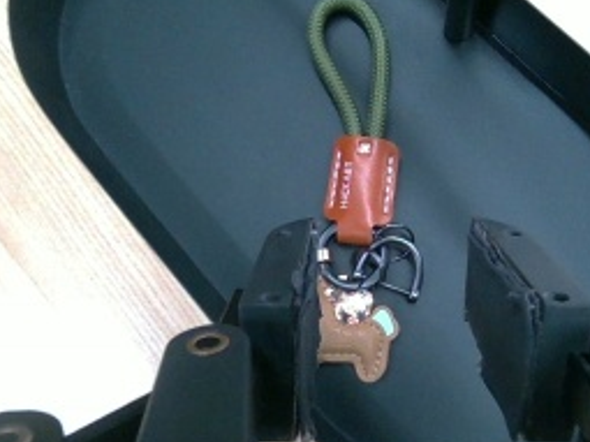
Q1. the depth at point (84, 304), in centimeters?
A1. 20.9 centimeters.

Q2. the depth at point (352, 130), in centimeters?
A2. 19.8 centimeters.

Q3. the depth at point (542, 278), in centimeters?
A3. 7.5 centimeters.

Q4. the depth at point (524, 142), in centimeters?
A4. 18.6 centimeters.

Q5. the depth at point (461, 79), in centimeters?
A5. 19.6 centimeters.

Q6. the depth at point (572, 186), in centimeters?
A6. 17.9 centimeters.

